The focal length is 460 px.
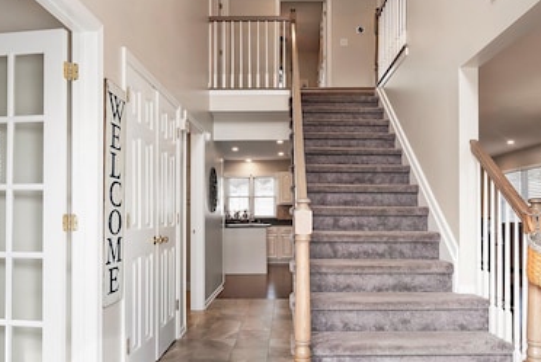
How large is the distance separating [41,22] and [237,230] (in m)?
5.63

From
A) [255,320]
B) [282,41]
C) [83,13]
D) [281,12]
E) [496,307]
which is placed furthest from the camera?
[281,12]

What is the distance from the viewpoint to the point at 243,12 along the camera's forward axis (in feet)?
27.4

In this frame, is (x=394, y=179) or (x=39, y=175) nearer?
(x=39, y=175)

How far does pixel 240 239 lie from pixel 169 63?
14.8 ft

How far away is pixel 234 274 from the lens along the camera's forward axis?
26.1 feet

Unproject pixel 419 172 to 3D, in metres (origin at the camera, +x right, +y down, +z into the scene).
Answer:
(1.37, -0.07, 4.20)

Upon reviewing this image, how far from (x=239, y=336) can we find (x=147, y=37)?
2.63m

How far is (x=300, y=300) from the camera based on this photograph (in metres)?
2.42

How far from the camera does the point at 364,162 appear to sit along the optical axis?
483 cm

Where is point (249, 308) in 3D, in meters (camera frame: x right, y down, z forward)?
(-0.24, 1.49, 5.31)

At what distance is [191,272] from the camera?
209 inches

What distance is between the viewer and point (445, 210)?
11.7 feet

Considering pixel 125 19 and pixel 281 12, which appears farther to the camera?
pixel 281 12

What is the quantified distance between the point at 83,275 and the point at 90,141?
0.69 metres

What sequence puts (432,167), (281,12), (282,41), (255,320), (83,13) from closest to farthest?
(83,13) < (432,167) < (255,320) < (282,41) < (281,12)

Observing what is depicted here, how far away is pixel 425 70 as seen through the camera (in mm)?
4044

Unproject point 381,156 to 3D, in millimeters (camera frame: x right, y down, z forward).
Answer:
(1167, -252, 4831)

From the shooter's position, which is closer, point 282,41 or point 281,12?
point 282,41

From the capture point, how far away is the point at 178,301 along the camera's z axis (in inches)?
164

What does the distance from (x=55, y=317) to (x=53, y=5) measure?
4.93ft

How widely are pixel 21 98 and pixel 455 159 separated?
110 inches

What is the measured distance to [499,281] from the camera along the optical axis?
110 inches
